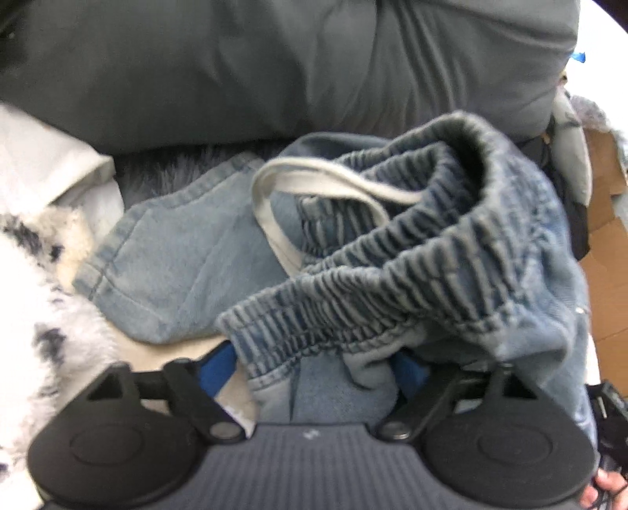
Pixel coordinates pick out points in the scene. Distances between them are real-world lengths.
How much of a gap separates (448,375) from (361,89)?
0.243m

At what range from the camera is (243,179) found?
0.241m

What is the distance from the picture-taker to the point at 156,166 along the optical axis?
21.4 centimetres

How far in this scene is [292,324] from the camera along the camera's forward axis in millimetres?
130

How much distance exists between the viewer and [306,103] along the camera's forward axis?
0.207 metres

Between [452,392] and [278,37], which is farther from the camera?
[278,37]

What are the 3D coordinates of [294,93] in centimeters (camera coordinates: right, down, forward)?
(-1.2, -14.1, 19.4)

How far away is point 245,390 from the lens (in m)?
0.158

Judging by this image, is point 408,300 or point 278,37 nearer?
point 408,300

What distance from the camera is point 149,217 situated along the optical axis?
0.187 m

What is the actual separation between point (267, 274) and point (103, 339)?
0.112m

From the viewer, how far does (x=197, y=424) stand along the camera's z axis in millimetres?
62

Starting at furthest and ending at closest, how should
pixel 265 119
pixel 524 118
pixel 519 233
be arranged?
pixel 524 118, pixel 265 119, pixel 519 233

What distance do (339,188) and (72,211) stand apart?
164 mm

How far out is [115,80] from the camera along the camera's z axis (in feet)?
0.375

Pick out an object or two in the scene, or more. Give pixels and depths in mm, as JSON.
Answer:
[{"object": "elastic waistband", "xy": [392, 274], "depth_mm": 87}]

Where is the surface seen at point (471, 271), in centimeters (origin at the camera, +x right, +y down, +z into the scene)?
(4.5, -0.1, 7.3)

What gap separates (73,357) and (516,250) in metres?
0.153
